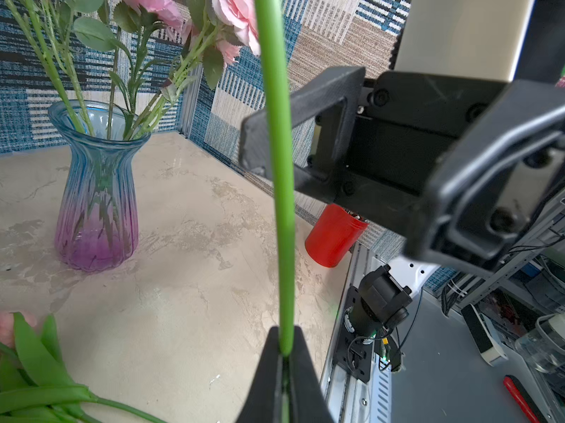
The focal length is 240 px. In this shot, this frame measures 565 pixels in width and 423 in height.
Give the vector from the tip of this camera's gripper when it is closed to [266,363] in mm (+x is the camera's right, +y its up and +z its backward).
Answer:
(-8, 5, 23)

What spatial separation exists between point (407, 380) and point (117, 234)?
577 mm

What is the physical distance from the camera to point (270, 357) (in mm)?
76

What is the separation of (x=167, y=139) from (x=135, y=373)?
25.69 inches

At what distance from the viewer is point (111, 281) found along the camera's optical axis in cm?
38.5

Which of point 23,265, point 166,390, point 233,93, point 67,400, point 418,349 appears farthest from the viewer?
point 233,93

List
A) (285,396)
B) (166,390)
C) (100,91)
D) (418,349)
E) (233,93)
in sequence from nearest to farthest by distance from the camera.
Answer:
1. (285,396)
2. (166,390)
3. (418,349)
4. (100,91)
5. (233,93)

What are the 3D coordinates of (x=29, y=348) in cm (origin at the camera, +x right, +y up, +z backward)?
(-27.0, -13.8, -26.3)

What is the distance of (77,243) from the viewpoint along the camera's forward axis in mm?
351

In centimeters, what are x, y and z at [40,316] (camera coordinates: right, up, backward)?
(-31.3, -12.7, -31.8)

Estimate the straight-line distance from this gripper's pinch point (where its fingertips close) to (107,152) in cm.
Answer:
30.4

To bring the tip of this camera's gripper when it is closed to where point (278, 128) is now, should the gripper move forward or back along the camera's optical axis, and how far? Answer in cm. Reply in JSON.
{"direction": "back", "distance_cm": 4.3}

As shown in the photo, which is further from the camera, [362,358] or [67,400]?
[362,358]

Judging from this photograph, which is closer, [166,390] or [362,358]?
[166,390]

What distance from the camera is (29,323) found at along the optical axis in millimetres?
303

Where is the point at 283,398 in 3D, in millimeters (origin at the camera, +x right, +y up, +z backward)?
(0, -49, -68)

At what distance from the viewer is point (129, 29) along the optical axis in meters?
0.30

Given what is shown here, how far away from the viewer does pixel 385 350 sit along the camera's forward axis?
49.9cm

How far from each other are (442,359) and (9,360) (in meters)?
0.74

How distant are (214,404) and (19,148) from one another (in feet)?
2.09

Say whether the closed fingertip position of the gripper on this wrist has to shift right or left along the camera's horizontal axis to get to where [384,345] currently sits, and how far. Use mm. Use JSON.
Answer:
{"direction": "right", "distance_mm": 214}

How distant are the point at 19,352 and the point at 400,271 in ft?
1.72

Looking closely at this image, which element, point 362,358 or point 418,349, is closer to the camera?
point 362,358

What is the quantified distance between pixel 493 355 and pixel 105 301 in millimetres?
844

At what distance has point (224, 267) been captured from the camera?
19.46 inches

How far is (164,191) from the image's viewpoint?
593mm

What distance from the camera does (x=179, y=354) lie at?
1.142 ft
